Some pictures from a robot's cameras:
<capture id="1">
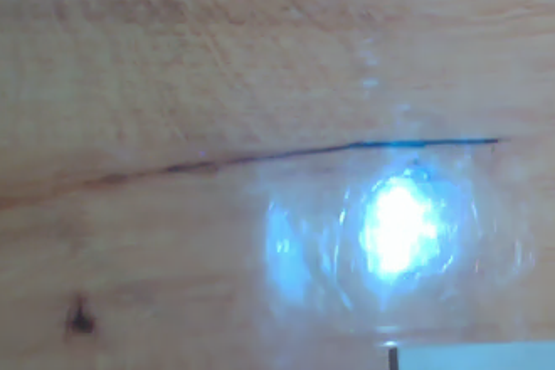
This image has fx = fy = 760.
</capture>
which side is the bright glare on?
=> Right.
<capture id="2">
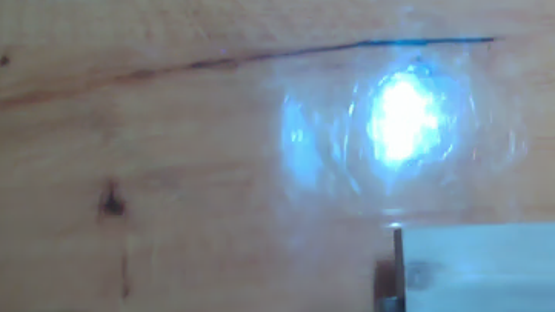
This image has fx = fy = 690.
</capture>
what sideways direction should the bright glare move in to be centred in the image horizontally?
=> Left.
